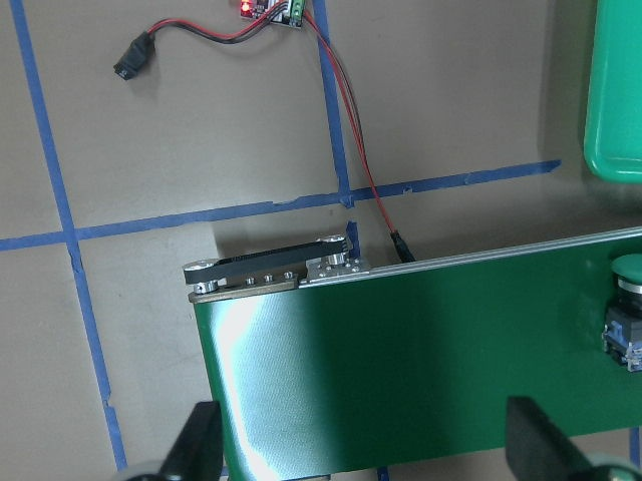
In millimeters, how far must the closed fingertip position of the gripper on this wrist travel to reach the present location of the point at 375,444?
213

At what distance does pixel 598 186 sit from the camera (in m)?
0.398

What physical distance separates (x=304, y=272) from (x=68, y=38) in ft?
0.875

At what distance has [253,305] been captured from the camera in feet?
1.094

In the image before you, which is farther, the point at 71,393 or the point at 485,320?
the point at 71,393

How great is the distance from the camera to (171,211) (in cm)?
39.5

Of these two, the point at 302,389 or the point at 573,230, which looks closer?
the point at 302,389

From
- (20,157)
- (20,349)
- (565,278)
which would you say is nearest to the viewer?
(565,278)

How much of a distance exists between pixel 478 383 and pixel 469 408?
0.067 feet

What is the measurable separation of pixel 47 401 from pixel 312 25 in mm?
401

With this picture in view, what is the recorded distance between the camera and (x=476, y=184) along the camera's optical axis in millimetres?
396

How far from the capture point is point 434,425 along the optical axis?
13.71 inches

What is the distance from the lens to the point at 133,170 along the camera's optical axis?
38.9 cm

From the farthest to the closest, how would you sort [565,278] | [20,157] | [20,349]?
[20,349] > [20,157] > [565,278]

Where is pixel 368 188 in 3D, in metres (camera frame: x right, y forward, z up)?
(0.038, 0.394, 0.045)

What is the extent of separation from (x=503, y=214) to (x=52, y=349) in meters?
0.412

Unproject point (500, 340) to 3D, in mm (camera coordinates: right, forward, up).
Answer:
(129, 339, -71)

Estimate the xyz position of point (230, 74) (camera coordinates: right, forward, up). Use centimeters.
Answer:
(-7.6, 37.8, 13.7)

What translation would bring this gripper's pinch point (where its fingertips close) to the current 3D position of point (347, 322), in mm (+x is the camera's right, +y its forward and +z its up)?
(5, 176, 0)

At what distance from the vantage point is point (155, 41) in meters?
0.373

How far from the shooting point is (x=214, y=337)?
33.7 cm

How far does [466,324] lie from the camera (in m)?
0.337

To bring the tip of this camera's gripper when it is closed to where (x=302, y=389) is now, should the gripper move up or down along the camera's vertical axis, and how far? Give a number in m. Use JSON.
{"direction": "down", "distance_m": 0.051}

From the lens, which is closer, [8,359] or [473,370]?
[473,370]

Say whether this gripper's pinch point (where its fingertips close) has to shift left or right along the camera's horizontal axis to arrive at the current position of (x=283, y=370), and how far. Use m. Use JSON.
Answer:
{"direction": "left", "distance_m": 0.042}

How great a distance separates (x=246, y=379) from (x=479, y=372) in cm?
17.2

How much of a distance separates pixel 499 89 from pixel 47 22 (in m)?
0.369
